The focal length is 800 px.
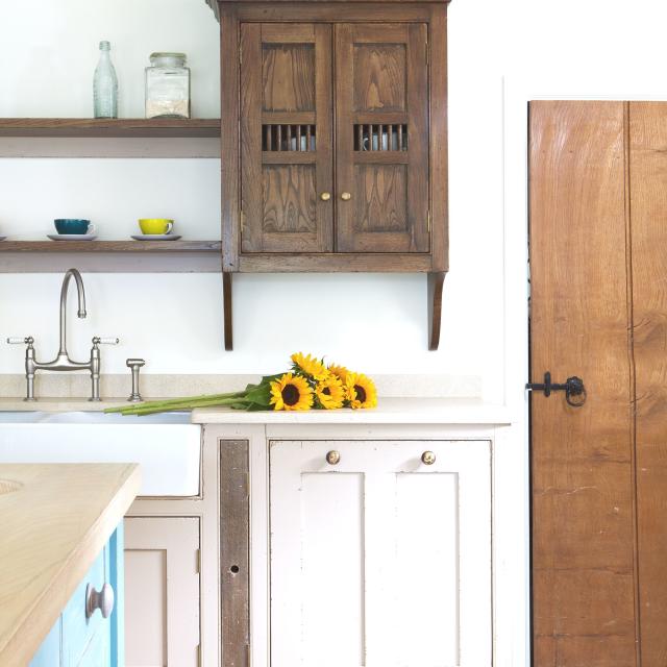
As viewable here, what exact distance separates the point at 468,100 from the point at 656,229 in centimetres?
73

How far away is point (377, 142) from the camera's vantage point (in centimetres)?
231

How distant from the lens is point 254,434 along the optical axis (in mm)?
2092

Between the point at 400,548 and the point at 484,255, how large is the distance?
102cm

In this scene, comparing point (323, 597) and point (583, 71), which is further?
point (583, 71)

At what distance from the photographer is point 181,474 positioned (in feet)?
6.74

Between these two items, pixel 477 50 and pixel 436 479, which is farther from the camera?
pixel 477 50

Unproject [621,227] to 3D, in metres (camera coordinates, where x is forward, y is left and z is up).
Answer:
(2.56, -0.92, 0.34)

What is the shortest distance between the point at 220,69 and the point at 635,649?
2.20 metres

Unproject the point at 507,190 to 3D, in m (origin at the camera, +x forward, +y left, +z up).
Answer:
(2.60, -0.56, 0.46)

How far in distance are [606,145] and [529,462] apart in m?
1.05

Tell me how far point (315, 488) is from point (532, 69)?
1532 millimetres

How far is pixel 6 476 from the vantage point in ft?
3.66

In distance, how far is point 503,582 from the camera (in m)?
2.07

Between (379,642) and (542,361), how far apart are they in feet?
3.35

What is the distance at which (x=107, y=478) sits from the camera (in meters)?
1.10

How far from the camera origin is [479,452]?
209 cm

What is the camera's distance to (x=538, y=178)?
2582mm

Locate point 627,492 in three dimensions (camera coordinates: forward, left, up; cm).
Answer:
(255, -94, -51)

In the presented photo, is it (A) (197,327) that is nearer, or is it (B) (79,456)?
(B) (79,456)

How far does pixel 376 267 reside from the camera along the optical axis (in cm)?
230
